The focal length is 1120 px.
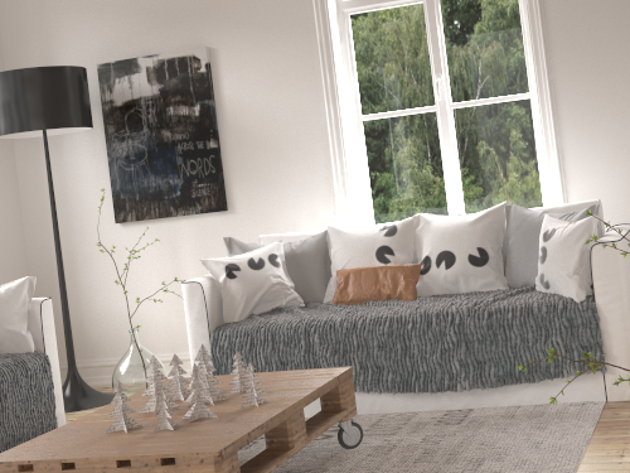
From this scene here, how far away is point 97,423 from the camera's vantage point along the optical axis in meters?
3.79

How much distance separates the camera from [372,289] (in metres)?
5.04

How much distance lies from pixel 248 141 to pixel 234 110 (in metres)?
0.19

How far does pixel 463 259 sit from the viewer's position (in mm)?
4959

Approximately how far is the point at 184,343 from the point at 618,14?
9.70 feet

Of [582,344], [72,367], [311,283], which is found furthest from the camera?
[72,367]

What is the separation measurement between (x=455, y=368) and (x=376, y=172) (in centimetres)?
177

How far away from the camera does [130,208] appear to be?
636 centimetres

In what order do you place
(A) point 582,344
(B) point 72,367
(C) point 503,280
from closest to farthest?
(A) point 582,344, (C) point 503,280, (B) point 72,367

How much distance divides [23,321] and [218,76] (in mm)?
1850

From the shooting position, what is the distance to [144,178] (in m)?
6.32

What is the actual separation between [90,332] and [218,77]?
1660 mm

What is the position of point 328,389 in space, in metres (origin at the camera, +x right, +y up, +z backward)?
(0.05, -0.53, -3.98)

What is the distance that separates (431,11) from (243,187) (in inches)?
55.0

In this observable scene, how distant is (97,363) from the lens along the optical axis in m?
6.55

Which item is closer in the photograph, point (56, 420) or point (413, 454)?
point (413, 454)

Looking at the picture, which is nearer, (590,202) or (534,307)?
(534,307)

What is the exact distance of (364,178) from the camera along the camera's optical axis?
6.11 metres

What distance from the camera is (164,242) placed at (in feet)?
20.8

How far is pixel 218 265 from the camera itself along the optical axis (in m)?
5.15

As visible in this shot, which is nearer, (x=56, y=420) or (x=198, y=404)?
(x=198, y=404)

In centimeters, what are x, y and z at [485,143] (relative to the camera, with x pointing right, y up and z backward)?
(91, 49, -588)

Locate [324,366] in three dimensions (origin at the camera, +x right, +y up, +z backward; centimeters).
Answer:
(4, -55, -481)
